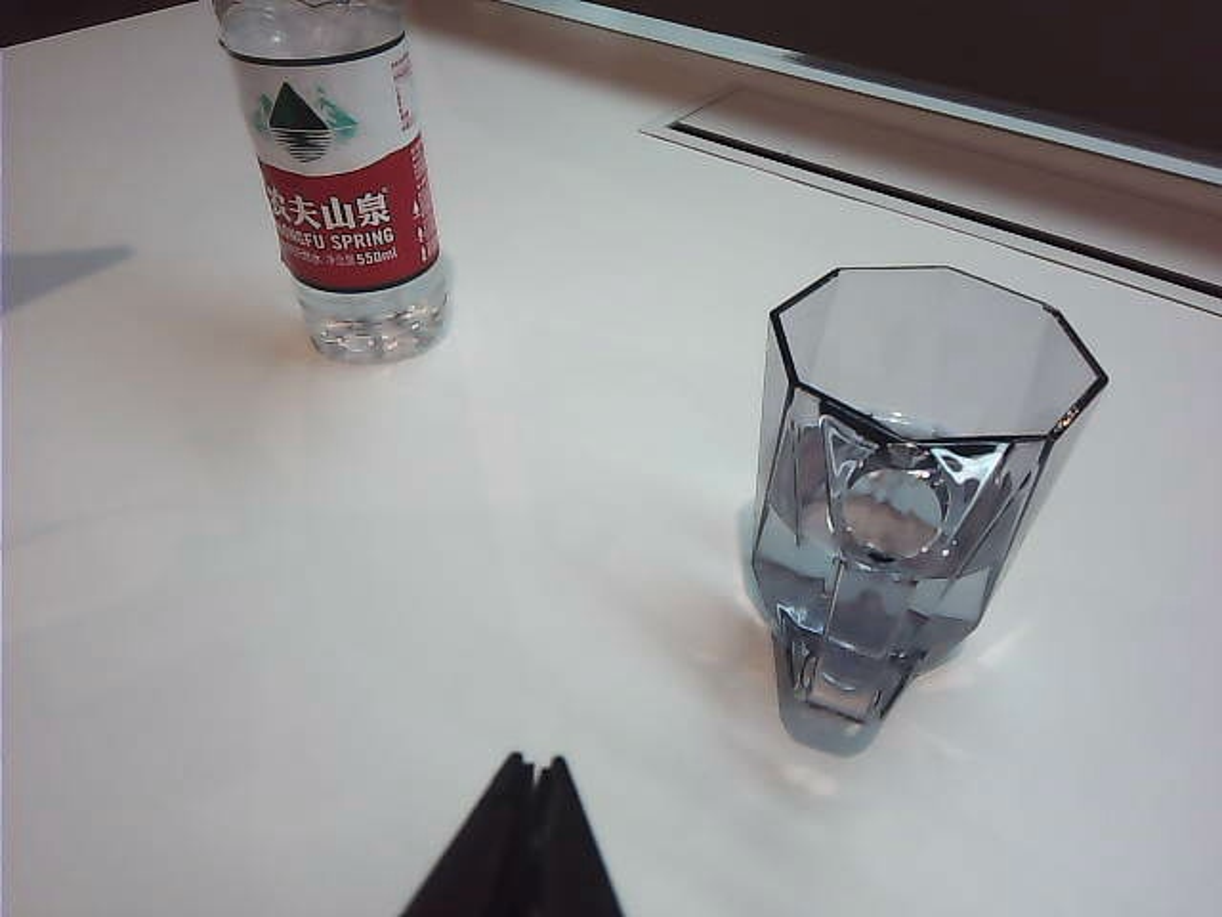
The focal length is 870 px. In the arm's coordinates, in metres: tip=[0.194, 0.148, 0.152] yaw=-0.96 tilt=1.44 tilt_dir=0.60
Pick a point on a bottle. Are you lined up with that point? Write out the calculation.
Bottle: at (325, 67)
Going straight down, the gripper lands: below the picture
Gap right in the picture ≈ -0.100 m
Gap up in the picture ≈ 0.267 m
Picture right, in the arm's axes = (cos(yaw), sin(yaw)) = (cos(-0.96), sin(-0.96)) = (0.574, -0.819)
Picture up, in the arm's axes = (-sin(yaw), cos(yaw)) = (0.819, 0.574)
Move = gap right × picture right + gap up × picture up = -0.100 × (0.574, -0.819) + 0.267 × (0.819, 0.574) = (0.161, 0.235) m
New position = tip + move = (0.194, 0.148) + (0.161, 0.235) = (0.355, 0.383) m
Length of the move = √(0.161² + 0.235²) = 0.285 m
Lined up (within 0.02 m)? 0.285 ≥ 0.02, so no
